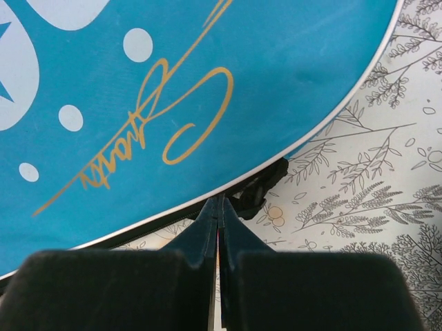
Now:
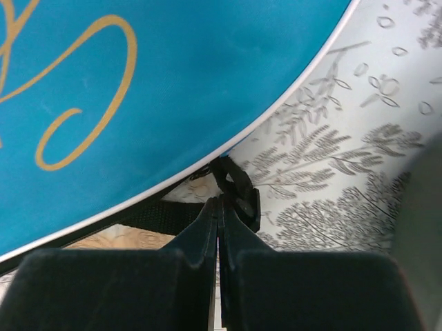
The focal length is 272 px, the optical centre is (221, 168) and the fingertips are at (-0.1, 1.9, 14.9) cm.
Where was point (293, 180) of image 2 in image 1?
[353, 222]
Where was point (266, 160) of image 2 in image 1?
[331, 203]
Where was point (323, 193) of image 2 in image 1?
[379, 236]
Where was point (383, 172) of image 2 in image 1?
[435, 225]
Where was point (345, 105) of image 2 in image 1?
[397, 167]
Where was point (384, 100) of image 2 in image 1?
[431, 166]
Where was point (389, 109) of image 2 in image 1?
[436, 173]
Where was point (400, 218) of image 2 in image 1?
out of view
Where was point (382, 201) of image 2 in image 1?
[436, 252]
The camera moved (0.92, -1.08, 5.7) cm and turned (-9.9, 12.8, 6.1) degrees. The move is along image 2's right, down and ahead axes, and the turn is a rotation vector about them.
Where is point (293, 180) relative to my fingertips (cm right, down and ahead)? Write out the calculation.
Match in image 1: (353, 222)
Lens distortion: small
With the camera's turn undone = (353, 222) rotated by (9.9, -12.8, -6.1) degrees = (285, 162)
Shift in y = 162 − 180 = -18 px
Pixels from centre = 162 − 168 = -6 px
Depth = (focal length × move down − pixels from centre × move ahead) / shift = (272 × (-1.08) − (-6) × 5.7) / (-18) = (-293.76 − (-34.2)) / (-18) = -259.56 / (-18) = 14.4 cm
Right of the camera = (x − centre x) × depth / focal length = (293 − 221) × 14.4 / 272 = 3.8 cm
Down from the camera = (y − centre y) × depth / focal length = (180 − 168) × 14.4 / 272 = 0.6 cm
From the fingertips = (right, down, depth) − fingertips = (3.8, 0.6, 14.4) − (-0.1, 1.9, 14.9) = (3.9, -1.3, -0.5) cm
Between the fingers? maybe
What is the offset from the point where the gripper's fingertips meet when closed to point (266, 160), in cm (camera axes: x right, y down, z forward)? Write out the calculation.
Match in image 1: (331, 203)
Lens distortion: small
With the camera's turn undone = (331, 203) rotated by (9.9, -12.8, -6.1) degrees = (265, 147)
Shift in y = 147 − 160 = -13 px
Pixels from centre = 147 − 168 = -21 px
Depth = (focal length × move down − pixels from centre × move ahead) / shift = (272 × (-1.08) − (-21) × 5.7) / (-13) = (-293.76 − (-119.7)) / (-13) = -174.06 / (-13) = 13.4 cm
Right of the camera = (x − centre x) × depth / focal length = (266 − 221) × 13.4 / 272 = 2.2 cm
Down from the camera = (y − centre y) × depth / focal length = (160 − 168) × 13.4 / 272 = -0.4 cm
From the fingertips = (right, down, depth) − fingertips = (2.2, -0.4, 13.4) − (-0.1, 1.9, 14.9) = (2.3, -2.3, -1.5) cm
Between the fingers? no
